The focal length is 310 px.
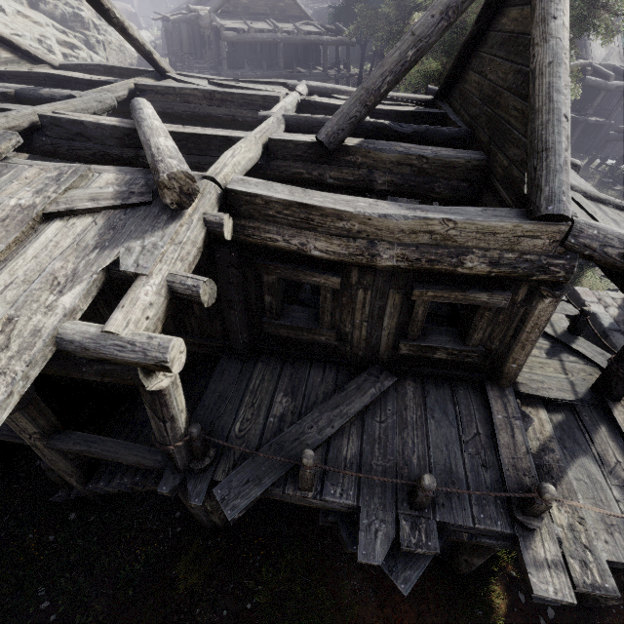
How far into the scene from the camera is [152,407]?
356cm

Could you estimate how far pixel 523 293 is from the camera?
443 cm

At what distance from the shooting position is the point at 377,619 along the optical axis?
5512 mm

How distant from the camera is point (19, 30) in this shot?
16.7 m

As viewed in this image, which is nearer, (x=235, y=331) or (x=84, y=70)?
(x=235, y=331)

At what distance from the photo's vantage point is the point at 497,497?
445cm

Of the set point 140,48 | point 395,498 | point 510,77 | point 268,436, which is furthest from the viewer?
point 140,48

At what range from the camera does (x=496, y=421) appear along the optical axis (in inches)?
202

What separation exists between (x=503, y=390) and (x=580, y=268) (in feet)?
40.7

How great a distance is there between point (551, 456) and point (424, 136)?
21.9 ft

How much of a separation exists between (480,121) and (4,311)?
8.12 metres

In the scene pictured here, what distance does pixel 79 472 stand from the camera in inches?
215

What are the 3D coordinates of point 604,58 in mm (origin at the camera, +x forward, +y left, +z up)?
(24266, -22711, 19754)

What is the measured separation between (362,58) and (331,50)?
1318cm

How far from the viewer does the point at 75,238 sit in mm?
3436

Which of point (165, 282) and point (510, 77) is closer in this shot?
point (165, 282)

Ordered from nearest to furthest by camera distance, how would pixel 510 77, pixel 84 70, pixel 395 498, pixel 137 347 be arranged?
pixel 137 347, pixel 395 498, pixel 510 77, pixel 84 70

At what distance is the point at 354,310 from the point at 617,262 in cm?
343

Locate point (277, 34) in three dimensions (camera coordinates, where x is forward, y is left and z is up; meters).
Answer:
(24.00, 2.66, 21.34)

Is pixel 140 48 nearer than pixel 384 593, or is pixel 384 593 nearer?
pixel 384 593

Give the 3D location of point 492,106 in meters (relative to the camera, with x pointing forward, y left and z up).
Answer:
(5.84, -3.39, 3.84)

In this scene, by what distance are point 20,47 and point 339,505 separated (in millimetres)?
15941

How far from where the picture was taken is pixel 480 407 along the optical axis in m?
5.42
